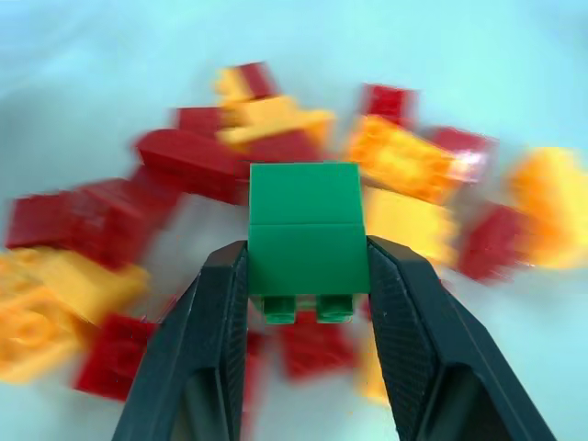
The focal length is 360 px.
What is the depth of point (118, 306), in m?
0.148
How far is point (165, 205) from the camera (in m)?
0.172
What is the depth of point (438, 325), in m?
0.063
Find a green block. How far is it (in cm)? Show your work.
Location: (308, 241)
Edges: (247, 244), (365, 241)
Size in the image = sqrt((365 - 247)^2 + (244 - 241)^2) = 118 px
Real size: about 3.1 cm
Distance = focal length * real size / size in the image = 360 * 3.1 / 118 = 9.5 cm
